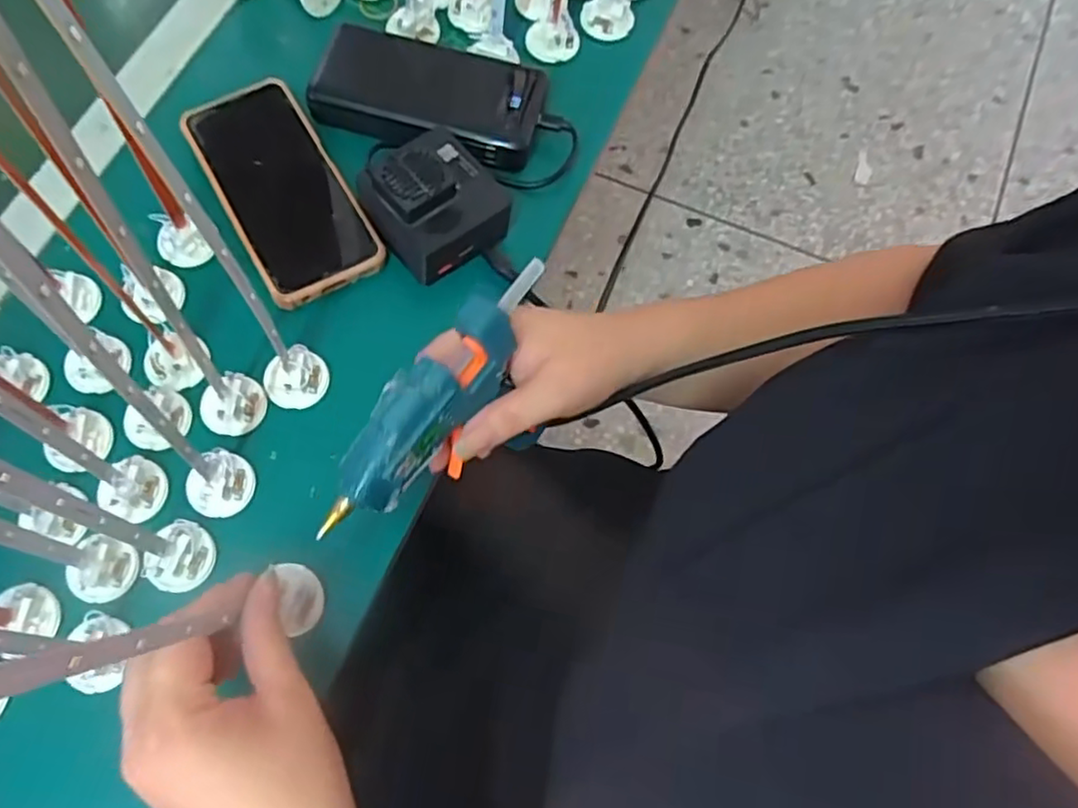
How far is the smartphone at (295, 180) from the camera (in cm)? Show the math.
Edge pixels: (231, 95), (338, 290)
Actual size parallel to the image plane ≈ 14.8 cm
Apparent size = √((338 − 231)² + (290 − 95)²) = 222 px
Focal length ≈ 650 px
Distance = focal length × actual size ÷ apparent size = 650 × 14.8 ÷ 222 = 43.3 cm
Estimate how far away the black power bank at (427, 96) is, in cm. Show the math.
Edge pixels: (317, 70), (539, 125)
Actual size parallel to the image plane ≈ 15.8 cm
Apparent size = √((539 − 317)² + (125 − 70)²) = 229 px
Distance = focal length × actual size ÷ apparent size = 650 × 15.8 ÷ 229 = 44.8 cm
